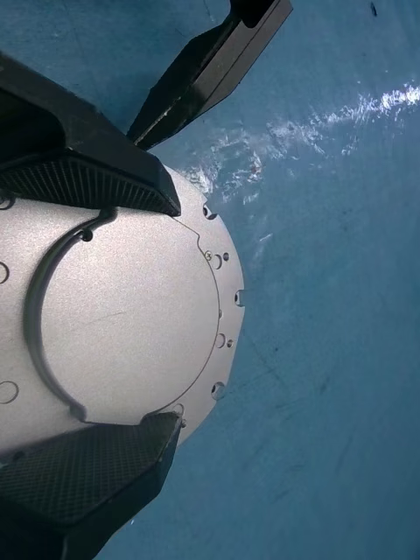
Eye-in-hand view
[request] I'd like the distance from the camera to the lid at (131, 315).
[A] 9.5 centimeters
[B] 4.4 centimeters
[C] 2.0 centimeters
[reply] [A] 9.5 centimeters
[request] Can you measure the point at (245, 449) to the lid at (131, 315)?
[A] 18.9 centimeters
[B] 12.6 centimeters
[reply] [B] 12.6 centimeters
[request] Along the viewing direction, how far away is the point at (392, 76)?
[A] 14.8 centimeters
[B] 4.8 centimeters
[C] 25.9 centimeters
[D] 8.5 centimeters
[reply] [C] 25.9 centimeters
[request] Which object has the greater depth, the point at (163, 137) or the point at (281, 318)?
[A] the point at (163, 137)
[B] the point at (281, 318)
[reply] [B] the point at (281, 318)
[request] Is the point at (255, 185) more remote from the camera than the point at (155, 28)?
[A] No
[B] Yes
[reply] [B] Yes
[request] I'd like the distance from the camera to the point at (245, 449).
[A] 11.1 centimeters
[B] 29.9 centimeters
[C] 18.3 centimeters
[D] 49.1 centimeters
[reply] [C] 18.3 centimeters
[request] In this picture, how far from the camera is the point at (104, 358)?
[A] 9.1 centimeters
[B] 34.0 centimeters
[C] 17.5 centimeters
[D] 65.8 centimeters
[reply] [A] 9.1 centimeters
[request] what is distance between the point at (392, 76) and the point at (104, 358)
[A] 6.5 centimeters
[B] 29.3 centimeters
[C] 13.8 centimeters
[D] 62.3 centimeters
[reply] [B] 29.3 centimeters
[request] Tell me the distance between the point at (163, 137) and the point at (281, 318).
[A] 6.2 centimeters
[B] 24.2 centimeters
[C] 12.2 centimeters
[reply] [C] 12.2 centimeters
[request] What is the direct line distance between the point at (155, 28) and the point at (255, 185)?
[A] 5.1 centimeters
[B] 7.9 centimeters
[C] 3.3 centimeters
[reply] [B] 7.9 centimeters
